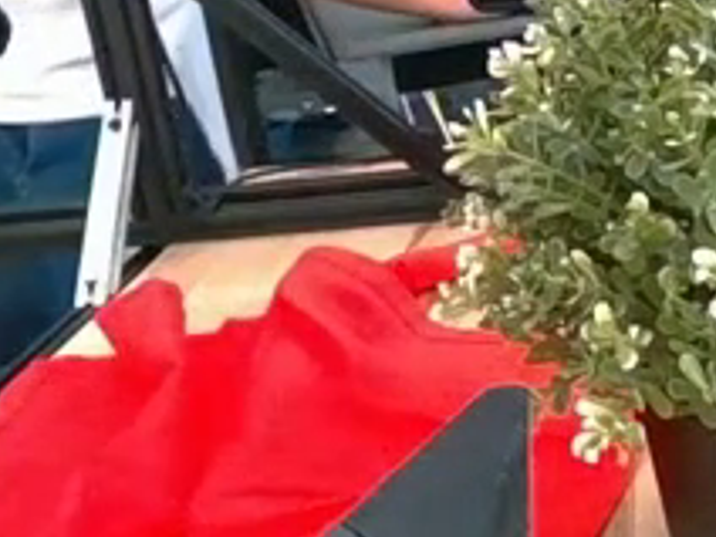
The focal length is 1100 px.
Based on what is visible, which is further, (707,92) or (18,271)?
(18,271)

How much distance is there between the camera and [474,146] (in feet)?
0.999

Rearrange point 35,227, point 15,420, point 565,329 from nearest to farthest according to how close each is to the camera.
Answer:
point 565,329
point 15,420
point 35,227

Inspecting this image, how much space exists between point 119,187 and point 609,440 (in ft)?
1.884

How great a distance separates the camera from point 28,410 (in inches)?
22.31

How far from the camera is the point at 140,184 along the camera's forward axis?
82.1 cm

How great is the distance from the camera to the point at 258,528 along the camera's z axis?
416 mm

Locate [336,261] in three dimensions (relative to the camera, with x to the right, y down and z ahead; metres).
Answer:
(-0.009, -0.004, 0.602)

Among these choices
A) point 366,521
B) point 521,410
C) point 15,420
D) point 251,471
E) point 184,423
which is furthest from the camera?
point 15,420

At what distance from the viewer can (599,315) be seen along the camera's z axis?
27.3 cm

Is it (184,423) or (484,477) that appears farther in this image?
(184,423)

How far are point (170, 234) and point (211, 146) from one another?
0.093 metres

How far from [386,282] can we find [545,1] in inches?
11.36

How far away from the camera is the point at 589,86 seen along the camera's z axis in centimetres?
29.3

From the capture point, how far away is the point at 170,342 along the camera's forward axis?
56.5cm

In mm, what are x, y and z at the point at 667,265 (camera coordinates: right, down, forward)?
(76, -1, 262)

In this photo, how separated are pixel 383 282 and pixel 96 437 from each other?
0.162 metres

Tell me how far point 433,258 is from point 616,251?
1.241 feet

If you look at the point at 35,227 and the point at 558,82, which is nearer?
the point at 558,82

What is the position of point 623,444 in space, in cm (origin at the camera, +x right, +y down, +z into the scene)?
(6.5, 4.3, 26.3)

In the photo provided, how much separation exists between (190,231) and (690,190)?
0.611 metres

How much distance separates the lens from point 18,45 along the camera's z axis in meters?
1.157

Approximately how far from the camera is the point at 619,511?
0.404m
